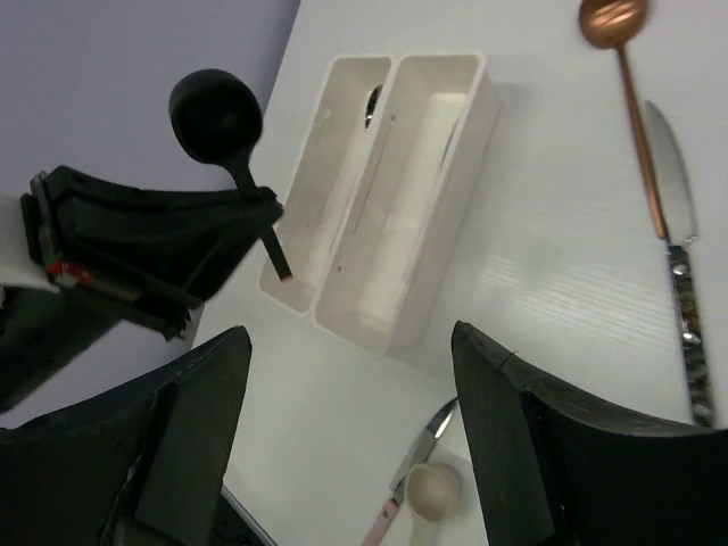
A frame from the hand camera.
Is the point at (609, 389) in excess of 14 cm from the lens? Return JSON. Answer: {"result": true}
Is the point at (637, 233) more in the foreground than the point at (146, 385)? Return JSON. Answer: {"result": false}
Next: the point at (633, 267) or the point at (480, 344), which is closer to the camera? Return JSON. Answer: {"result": "point at (480, 344)"}
distance from the point at (637, 233) to the point at (146, 385)? In cm, please. Return JSON. Answer: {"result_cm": 34.0}
Let me check the distance from the point at (633, 267) to the point at (480, 344). In cm, please. Return JSON. Answer: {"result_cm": 26.2}
Farther one, the point at (663, 212) or the point at (292, 264)? Return JSON. Answer: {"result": "point at (292, 264)"}
Calculate the distance from the point at (292, 264) to the point at (609, 389). In cm, please. Return JSON. Answer: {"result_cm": 33.6}
